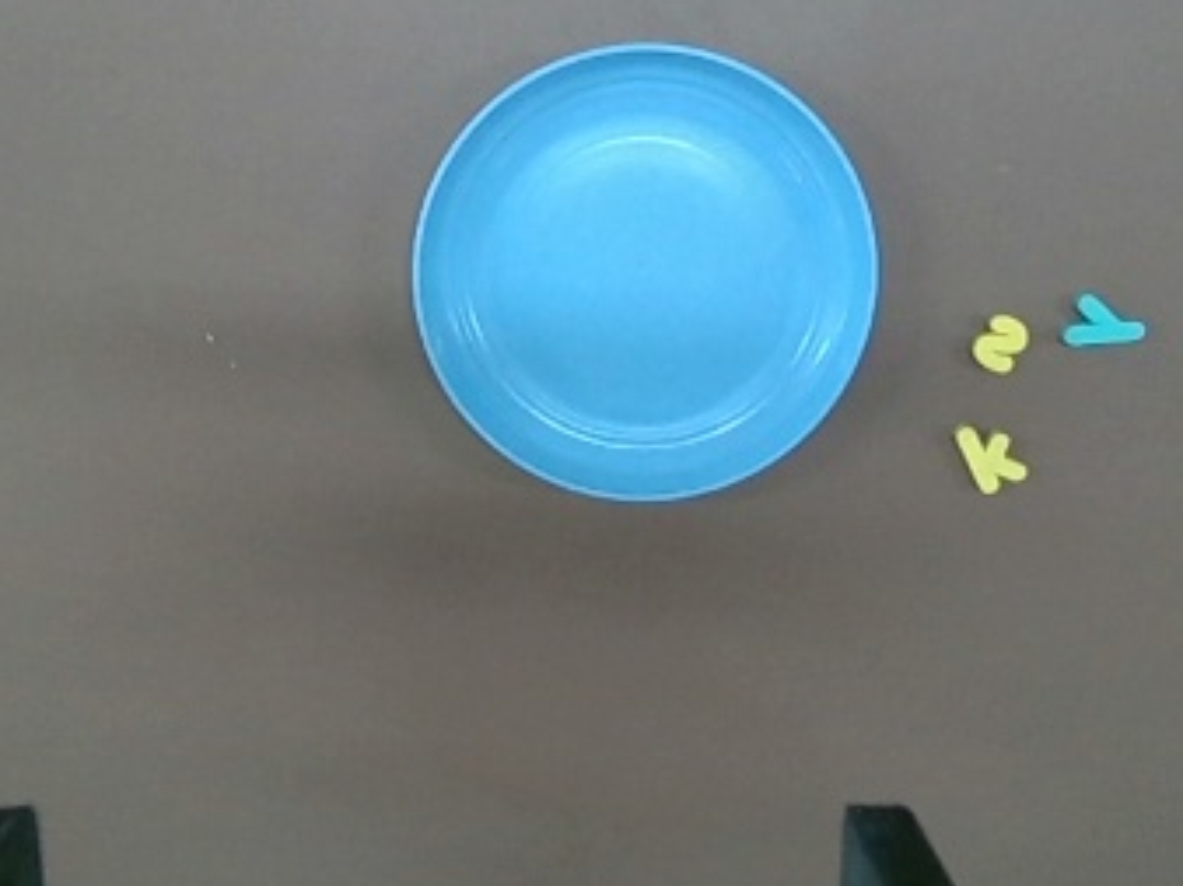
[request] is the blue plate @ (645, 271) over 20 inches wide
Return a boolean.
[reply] false
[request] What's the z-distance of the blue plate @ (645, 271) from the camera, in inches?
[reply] 23.5 inches
